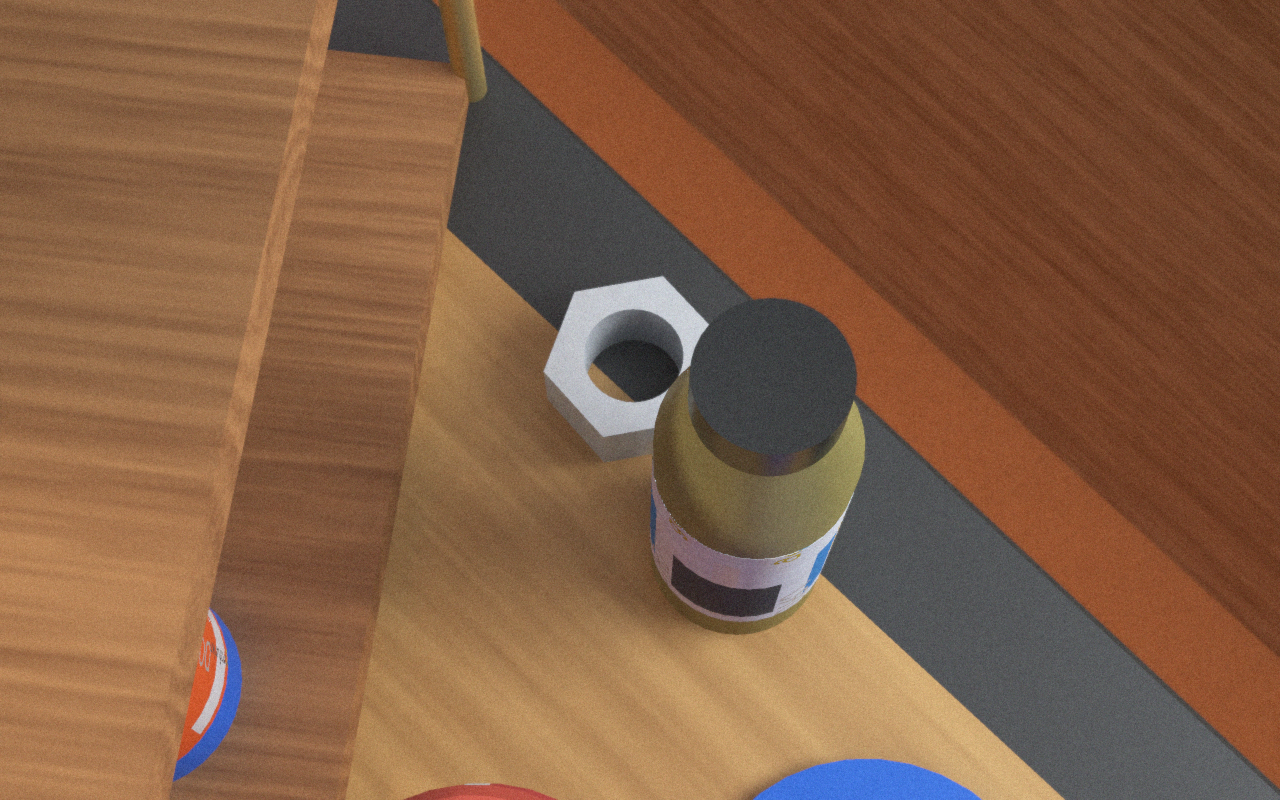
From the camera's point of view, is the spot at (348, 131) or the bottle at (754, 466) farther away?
spot at (348, 131)

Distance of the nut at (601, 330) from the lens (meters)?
0.427

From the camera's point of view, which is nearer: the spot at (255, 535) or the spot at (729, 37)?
spot at (255, 535)

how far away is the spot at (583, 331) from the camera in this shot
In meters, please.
0.420

